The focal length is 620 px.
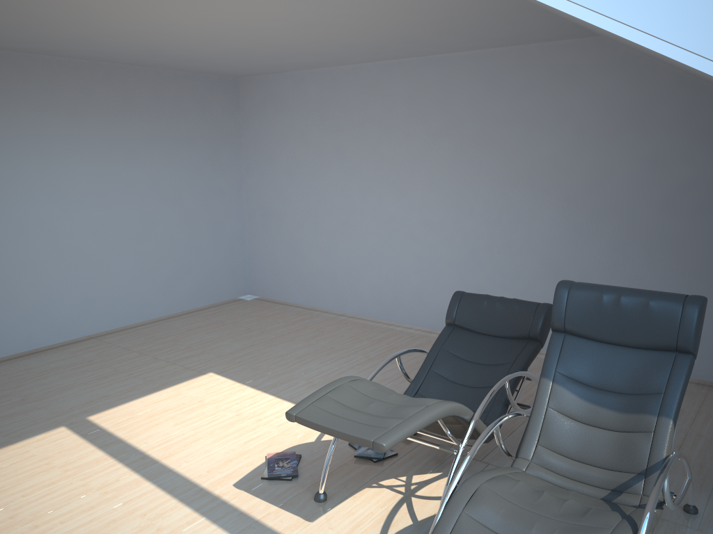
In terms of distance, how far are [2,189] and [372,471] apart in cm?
447

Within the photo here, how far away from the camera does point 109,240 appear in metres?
6.80

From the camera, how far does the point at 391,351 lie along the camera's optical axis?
6.20 metres

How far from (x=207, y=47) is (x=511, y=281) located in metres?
3.67

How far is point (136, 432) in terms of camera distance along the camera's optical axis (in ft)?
14.7

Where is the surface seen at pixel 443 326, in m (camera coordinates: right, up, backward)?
(0.94, -0.65, -6.72)

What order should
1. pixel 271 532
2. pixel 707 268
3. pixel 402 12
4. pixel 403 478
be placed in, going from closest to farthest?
pixel 271 532 → pixel 403 478 → pixel 402 12 → pixel 707 268

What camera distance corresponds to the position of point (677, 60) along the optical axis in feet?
8.11

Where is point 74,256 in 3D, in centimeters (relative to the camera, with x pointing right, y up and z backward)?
(-297, 11, -649)

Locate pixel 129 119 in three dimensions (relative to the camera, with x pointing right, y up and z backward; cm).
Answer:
(-251, 163, -684)

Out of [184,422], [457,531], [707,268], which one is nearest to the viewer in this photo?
[457,531]

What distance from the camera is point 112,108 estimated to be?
6.66m

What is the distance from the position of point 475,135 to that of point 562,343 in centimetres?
325

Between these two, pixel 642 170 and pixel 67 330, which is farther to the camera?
pixel 67 330

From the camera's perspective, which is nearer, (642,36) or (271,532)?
(642,36)

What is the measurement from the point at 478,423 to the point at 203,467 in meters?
1.78

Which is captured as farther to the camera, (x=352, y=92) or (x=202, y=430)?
(x=352, y=92)

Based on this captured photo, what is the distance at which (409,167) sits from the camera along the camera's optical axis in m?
6.67

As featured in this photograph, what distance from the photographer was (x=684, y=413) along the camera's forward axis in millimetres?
4686

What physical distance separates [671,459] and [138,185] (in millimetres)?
6063

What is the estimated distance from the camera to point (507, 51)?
5.83m

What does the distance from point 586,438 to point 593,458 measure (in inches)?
4.0

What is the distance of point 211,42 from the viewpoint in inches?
213
